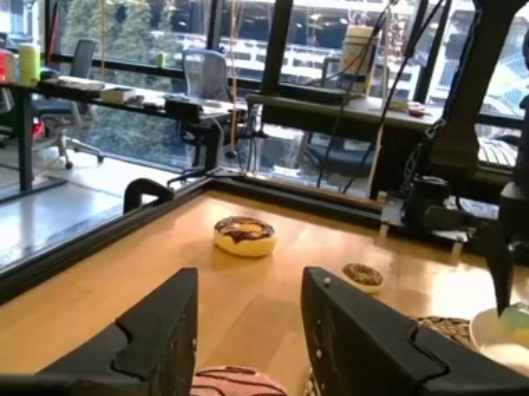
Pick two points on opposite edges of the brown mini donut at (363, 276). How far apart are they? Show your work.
Physical size ≈ 4.6 cm
Opposite edges: (344, 267), (380, 285)
Apparent size = √((380 - 344)² + (285 - 267)²) = 40 px
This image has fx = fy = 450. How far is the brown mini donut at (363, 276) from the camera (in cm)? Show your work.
Distance = focal length × physical size / apparent size = 450 × 4.6 / 40 = 51.8 cm
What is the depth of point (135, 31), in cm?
334.6
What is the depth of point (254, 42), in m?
3.055
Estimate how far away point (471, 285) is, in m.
0.574
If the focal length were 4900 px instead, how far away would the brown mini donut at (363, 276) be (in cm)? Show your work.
Distance = focal length × physical size / apparent size = 4900 × 4.6 / 40 = 563.5 cm
